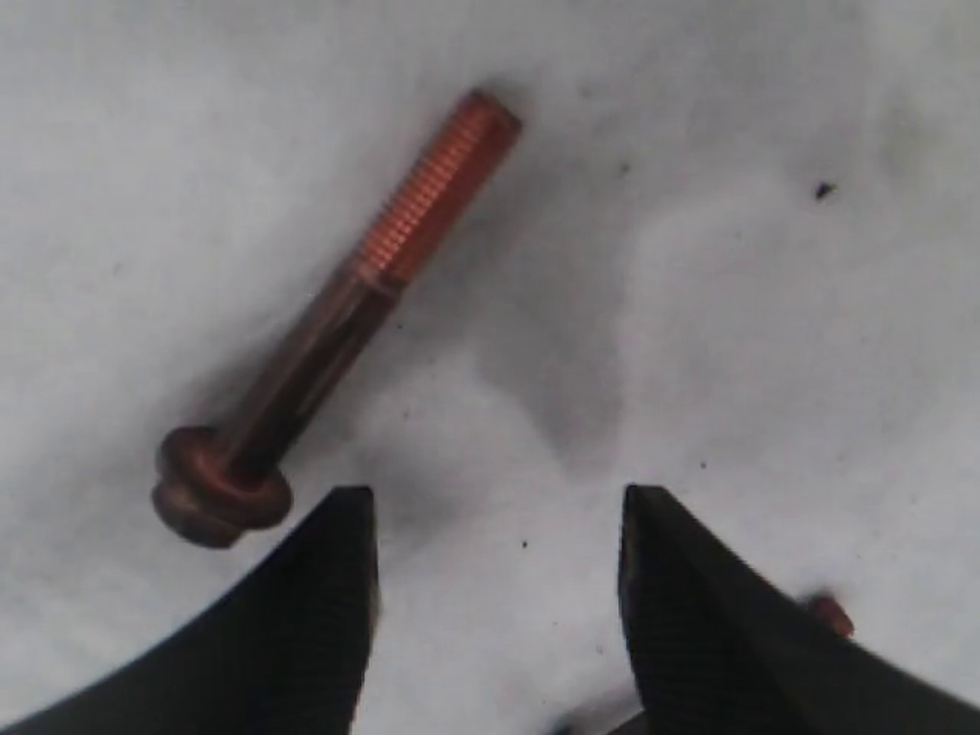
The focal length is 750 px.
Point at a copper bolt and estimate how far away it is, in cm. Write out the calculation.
Position in the image: (222, 489)
Edge pixels: (176, 532), (492, 174)
Span in the image = sqrt((492 - 176)^2 + (532 - 174)^2) = 478 px
Real span: about 7.1 cm
Depth = focal length * real span / span in the image = 750 * 7.1 / 478 = 11.1 cm
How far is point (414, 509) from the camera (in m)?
0.140
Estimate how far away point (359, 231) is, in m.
0.114
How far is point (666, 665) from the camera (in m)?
0.095
